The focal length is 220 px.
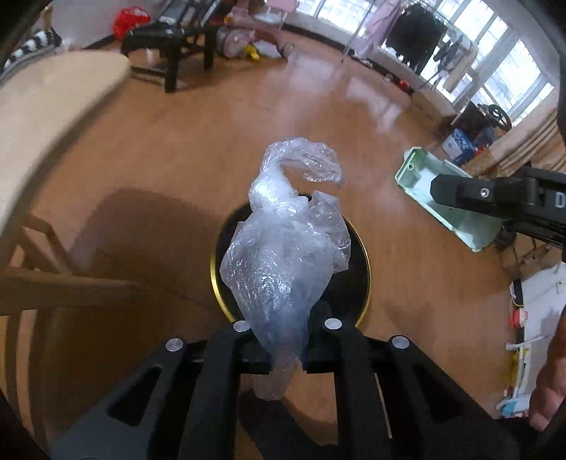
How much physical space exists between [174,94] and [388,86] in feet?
7.721

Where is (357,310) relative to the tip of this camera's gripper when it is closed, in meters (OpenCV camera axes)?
(0.115, 0.091, 0.179)

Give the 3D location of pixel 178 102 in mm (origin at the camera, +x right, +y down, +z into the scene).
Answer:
(-430, -525, 711)

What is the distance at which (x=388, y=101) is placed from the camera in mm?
1595

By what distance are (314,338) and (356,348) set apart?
16 millimetres

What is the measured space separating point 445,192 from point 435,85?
303.8 centimetres

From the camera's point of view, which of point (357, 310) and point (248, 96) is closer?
point (357, 310)

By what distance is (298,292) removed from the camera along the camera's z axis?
7.6 cm

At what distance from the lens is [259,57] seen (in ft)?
3.579

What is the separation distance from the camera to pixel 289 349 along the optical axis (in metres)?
0.069

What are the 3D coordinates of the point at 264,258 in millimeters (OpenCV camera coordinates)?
(-7, 10, 80)

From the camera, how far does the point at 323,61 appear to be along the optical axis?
1547mm

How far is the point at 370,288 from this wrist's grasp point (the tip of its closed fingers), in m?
0.247

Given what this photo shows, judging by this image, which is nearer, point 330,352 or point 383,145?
point 330,352

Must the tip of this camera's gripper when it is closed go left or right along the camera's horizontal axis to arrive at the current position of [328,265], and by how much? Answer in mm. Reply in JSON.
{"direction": "right", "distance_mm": 20}

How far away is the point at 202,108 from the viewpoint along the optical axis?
736mm

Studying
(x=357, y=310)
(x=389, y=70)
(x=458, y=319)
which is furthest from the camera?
(x=389, y=70)

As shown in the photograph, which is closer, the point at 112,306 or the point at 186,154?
the point at 112,306

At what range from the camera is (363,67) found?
6.718 feet

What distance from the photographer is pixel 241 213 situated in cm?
30.7

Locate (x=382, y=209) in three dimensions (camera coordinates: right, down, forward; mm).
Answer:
(402, -84, 815)

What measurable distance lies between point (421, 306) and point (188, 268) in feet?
2.631

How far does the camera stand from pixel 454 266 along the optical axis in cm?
85.4

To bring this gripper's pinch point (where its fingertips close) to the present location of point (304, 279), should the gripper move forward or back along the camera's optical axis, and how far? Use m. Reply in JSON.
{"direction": "back", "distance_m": 0.050}

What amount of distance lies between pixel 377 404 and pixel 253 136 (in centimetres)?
81.9

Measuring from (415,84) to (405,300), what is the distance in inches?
115.58

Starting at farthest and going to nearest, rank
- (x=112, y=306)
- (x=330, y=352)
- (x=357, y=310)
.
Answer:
(x=112, y=306) → (x=357, y=310) → (x=330, y=352)
